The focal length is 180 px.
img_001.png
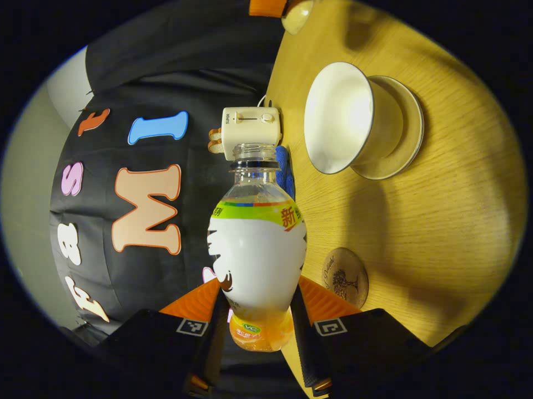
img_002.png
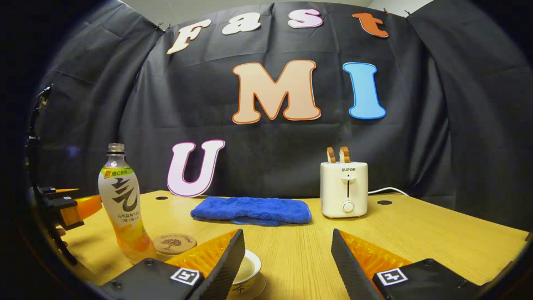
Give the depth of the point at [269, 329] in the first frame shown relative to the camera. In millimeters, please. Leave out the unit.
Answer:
102
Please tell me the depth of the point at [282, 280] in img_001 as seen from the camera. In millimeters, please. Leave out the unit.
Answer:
95
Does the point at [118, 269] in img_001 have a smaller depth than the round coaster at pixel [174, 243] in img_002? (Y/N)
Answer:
N
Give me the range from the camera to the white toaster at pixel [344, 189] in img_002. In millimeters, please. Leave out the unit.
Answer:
437
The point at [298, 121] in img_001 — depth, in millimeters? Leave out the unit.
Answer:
414
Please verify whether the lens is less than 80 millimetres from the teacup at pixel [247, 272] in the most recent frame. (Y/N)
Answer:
N
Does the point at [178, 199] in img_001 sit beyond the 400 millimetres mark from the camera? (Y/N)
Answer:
Y
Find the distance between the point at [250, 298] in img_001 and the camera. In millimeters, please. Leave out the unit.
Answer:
94
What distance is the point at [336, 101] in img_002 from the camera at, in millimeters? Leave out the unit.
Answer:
744
